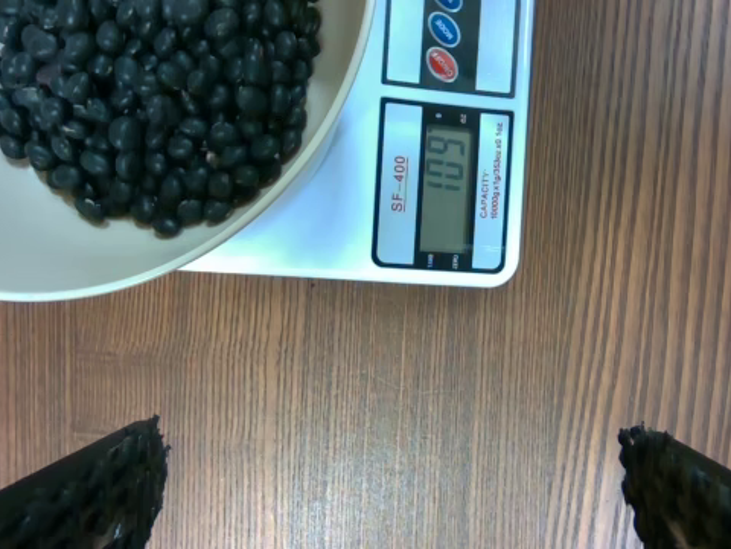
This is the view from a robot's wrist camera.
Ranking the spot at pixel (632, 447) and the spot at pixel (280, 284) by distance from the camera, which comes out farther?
The spot at pixel (280, 284), by depth.
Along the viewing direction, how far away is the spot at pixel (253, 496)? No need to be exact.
227 mm or so.
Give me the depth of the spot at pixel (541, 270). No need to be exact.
Its depth is about 217 mm.
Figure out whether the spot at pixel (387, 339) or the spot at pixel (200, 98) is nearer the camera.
The spot at pixel (200, 98), it seems.
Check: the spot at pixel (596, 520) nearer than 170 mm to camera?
no
